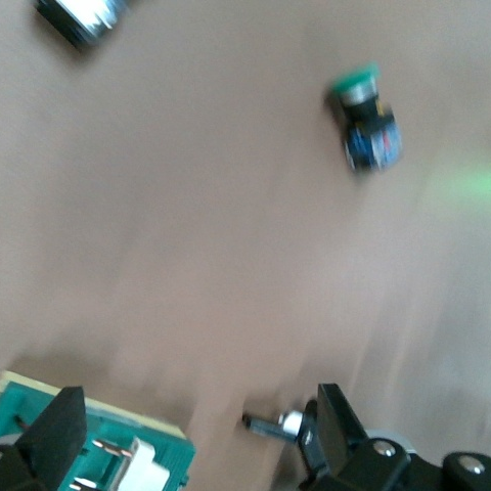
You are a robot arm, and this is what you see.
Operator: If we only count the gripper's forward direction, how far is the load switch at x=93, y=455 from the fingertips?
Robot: Projected onto the approach axis, the distance from the fingertips to the load switch at x=93, y=455 comes to 3.6 centimeters.
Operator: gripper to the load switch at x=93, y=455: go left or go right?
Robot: Horizontally, the load switch at x=93, y=455 is offset from the gripper to the left.
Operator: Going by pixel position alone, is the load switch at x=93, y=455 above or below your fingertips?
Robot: The load switch at x=93, y=455 appears below the fingertips in the photo.
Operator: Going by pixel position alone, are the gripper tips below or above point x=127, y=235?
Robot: The gripper tips appear below point x=127, y=235 in the picture.
